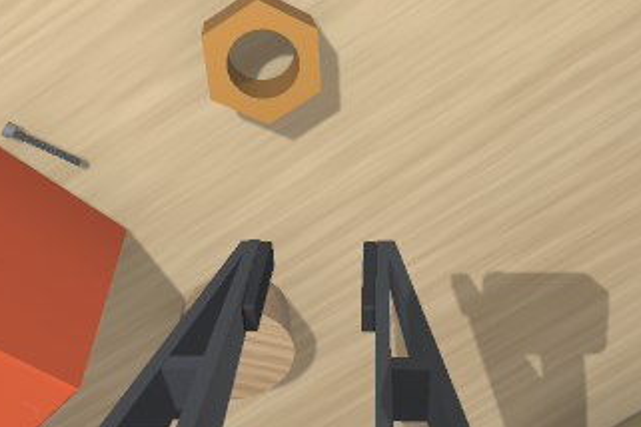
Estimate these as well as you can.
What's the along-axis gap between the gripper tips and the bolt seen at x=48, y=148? 0.080m
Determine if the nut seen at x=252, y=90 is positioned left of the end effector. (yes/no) Yes
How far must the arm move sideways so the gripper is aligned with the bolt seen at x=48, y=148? Left 0.091m
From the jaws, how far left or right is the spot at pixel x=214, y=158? Left 0.044m
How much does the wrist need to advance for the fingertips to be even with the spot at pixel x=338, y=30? 0.102m
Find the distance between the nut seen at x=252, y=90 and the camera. 0.179m
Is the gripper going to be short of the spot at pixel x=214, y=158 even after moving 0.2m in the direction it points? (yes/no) No
